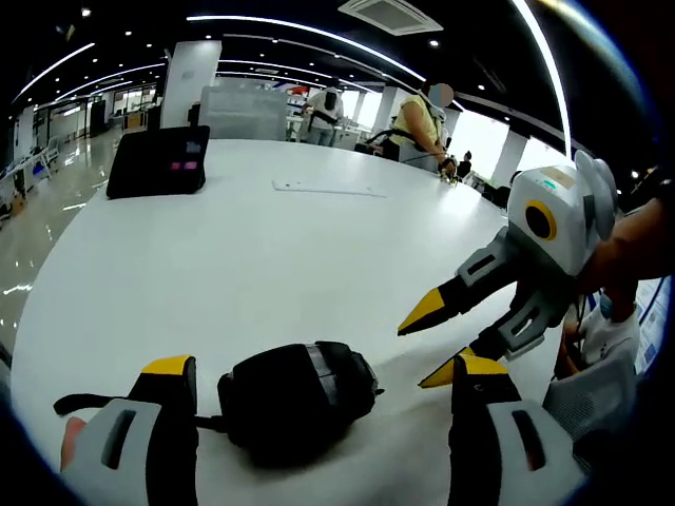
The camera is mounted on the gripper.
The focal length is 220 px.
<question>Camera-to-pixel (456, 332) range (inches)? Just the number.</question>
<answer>9.6</answer>
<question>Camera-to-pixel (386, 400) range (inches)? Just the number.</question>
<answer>6.5</answer>
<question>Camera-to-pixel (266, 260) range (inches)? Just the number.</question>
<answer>10.7</answer>
